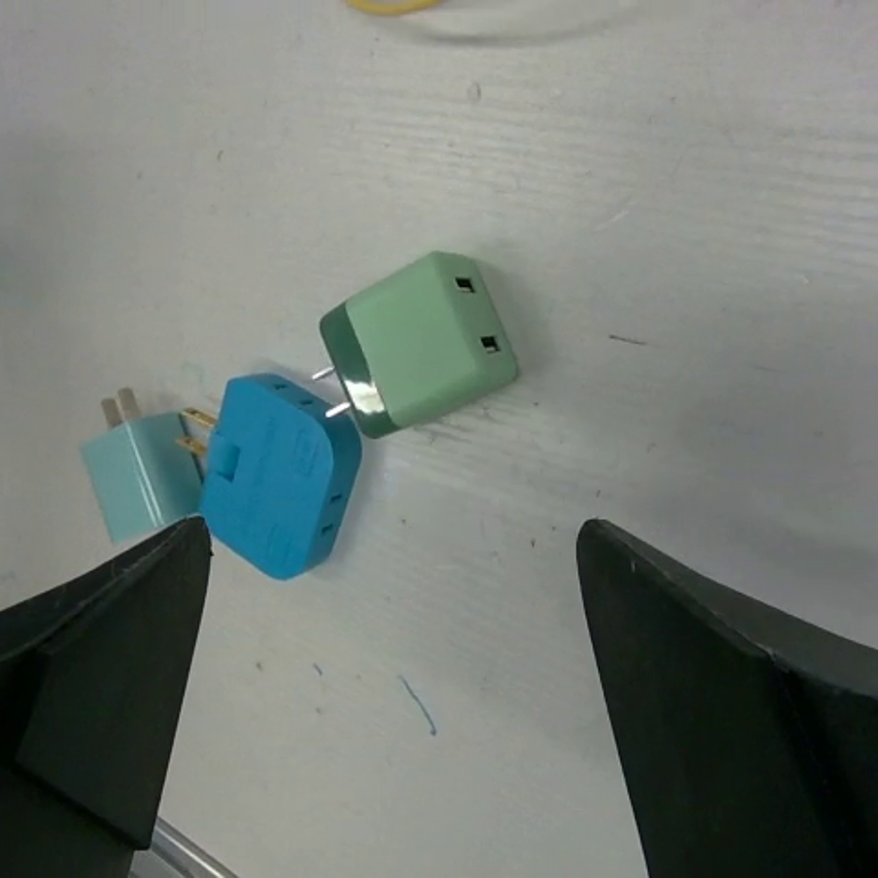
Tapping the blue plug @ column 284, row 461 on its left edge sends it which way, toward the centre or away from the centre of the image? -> toward the centre
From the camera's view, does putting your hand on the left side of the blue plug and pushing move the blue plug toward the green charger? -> yes
